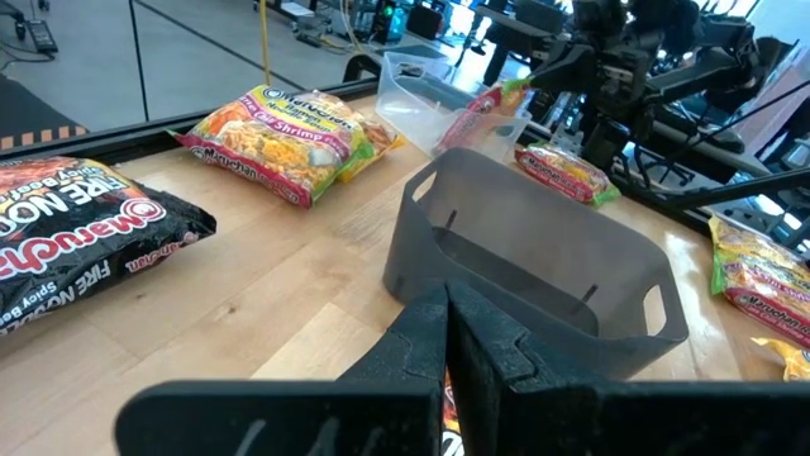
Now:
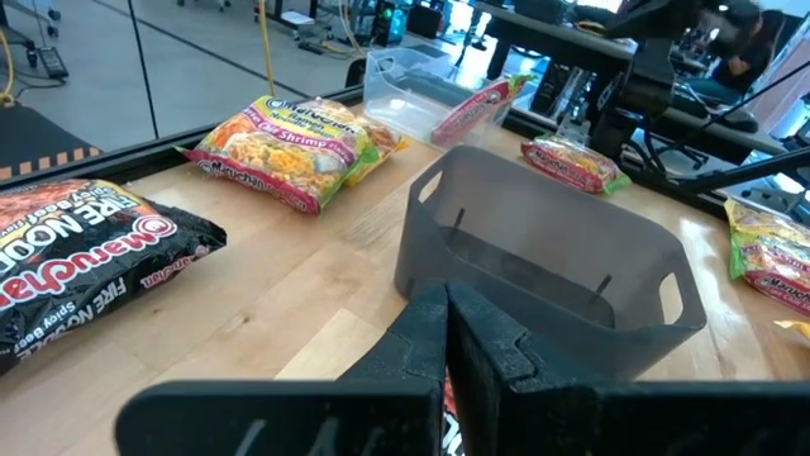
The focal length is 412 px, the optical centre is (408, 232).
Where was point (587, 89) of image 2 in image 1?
[582, 100]
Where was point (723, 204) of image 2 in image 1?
[707, 221]
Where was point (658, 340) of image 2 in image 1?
[641, 350]
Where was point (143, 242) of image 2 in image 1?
[130, 225]
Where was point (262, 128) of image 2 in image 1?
[258, 117]
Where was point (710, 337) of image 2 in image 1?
[689, 351]
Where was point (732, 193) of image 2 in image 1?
[716, 211]
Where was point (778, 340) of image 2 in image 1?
[754, 356]
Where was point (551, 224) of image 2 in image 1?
[541, 231]
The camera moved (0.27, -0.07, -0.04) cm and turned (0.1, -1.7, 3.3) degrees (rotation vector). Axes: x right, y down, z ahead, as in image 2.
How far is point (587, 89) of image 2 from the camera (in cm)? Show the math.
Same point in image 1: (582, 100)
Lens distortion: small
Corrected for the turn = (582, 100) rotated by (-0.1, 1.7, -3.3) degrees = (588, 89)
Parallax in x = 588 - 587 = 1 px, too small to triangulate
Estimated depth: about 99.4 cm
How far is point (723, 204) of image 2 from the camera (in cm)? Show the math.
Same point in image 1: (707, 221)
Lens distortion: small
Corrected for the turn = (707, 221) rotated by (-0.1, 1.7, -3.3) degrees = (725, 204)
Parallax in x = 725 - 723 = 2 px, too small to triangulate
Estimated depth: about 62.4 cm
